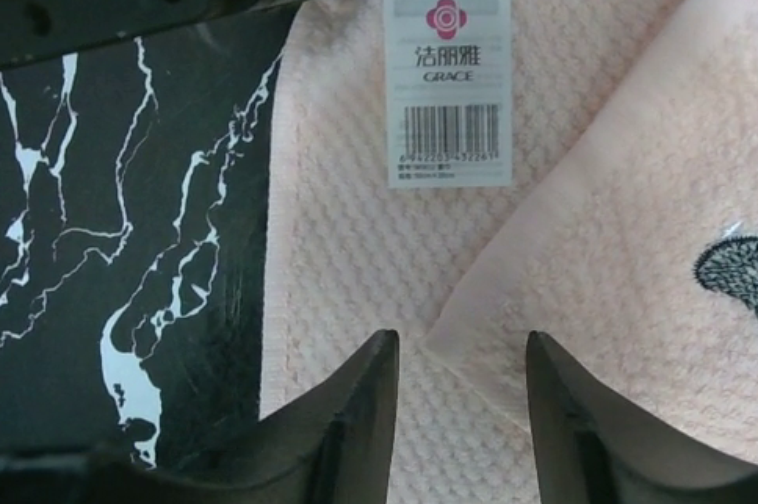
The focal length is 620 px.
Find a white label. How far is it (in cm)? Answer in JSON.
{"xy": [447, 22], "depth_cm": 15.8}
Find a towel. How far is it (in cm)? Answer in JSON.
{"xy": [686, 226], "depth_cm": 15.4}
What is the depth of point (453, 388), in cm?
16.3
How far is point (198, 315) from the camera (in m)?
0.170
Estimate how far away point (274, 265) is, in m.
0.167
